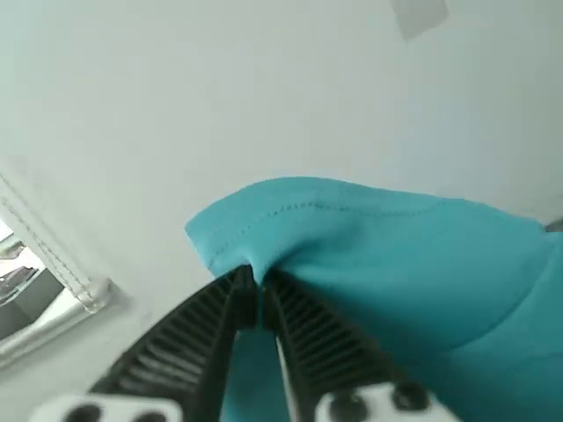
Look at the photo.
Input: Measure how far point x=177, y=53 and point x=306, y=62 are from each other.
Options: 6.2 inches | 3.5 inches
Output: 6.2 inches
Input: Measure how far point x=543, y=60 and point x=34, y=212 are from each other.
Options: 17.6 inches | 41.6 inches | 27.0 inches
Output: 27.0 inches
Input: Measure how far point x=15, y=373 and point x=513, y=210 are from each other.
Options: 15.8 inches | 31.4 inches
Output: 31.4 inches
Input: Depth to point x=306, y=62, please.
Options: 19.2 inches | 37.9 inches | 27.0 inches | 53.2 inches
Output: 19.2 inches
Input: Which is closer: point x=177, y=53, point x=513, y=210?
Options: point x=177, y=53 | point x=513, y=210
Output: point x=177, y=53
